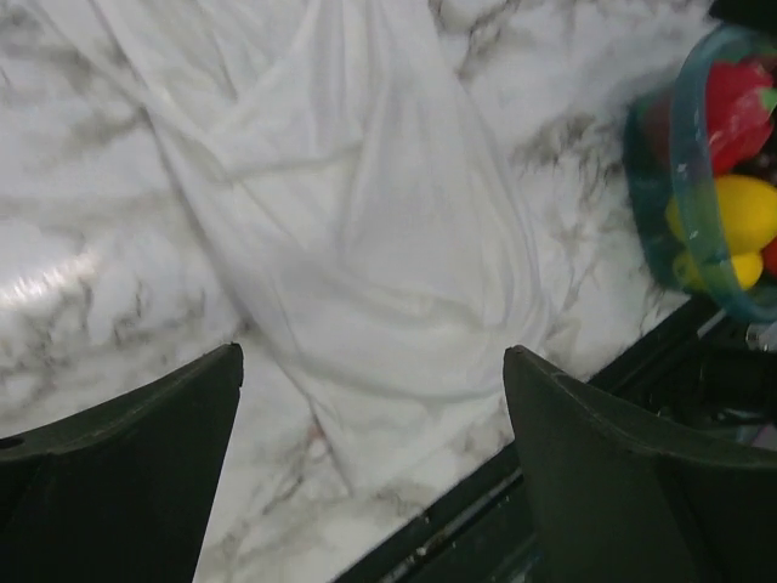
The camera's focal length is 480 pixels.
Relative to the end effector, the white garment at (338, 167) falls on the left.
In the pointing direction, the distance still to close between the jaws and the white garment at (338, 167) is 17.8 centimeters.
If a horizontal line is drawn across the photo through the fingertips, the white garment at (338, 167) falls above it.
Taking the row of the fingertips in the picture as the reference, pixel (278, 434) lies below it.
